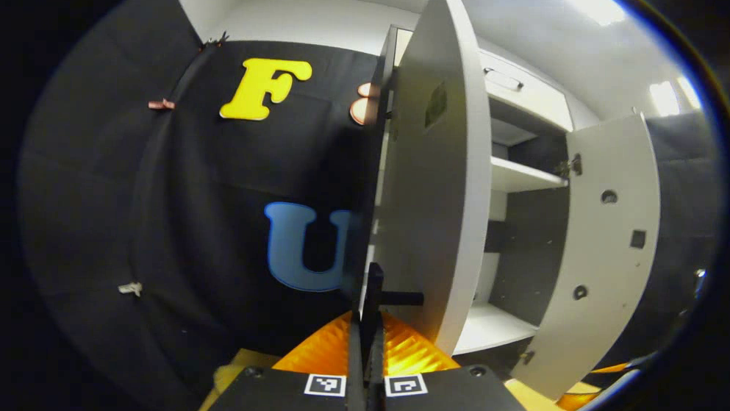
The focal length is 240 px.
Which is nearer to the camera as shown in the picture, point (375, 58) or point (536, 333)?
point (536, 333)

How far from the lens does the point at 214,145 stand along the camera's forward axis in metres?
0.63

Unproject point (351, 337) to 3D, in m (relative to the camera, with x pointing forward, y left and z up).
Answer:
(0.100, 0.007, -0.075)

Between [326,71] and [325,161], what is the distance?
40.7 cm

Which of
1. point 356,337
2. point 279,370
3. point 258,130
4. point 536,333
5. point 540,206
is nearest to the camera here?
point 279,370

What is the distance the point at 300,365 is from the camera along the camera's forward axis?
72mm

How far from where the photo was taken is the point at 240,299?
64.8 centimetres

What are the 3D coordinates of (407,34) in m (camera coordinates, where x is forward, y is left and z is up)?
(0.377, -0.095, 0.422)

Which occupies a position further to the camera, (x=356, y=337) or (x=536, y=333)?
(x=536, y=333)

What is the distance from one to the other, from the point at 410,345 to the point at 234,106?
0.86 metres

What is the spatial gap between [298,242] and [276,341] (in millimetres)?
443

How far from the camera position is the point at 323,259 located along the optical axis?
71.3 centimetres

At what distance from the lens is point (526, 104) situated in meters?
0.41

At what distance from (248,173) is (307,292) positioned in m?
0.47

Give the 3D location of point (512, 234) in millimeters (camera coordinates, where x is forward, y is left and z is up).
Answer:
(649, -479, -106)

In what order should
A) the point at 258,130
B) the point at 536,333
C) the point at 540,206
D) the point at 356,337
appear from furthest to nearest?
the point at 258,130, the point at 540,206, the point at 536,333, the point at 356,337

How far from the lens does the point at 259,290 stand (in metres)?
0.67

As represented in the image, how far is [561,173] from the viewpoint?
1.480ft

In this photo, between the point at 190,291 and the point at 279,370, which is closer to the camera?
the point at 279,370

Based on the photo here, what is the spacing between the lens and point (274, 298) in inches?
26.59

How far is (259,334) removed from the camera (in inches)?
25.94

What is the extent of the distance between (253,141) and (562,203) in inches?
36.26

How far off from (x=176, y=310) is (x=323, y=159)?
2.757 ft
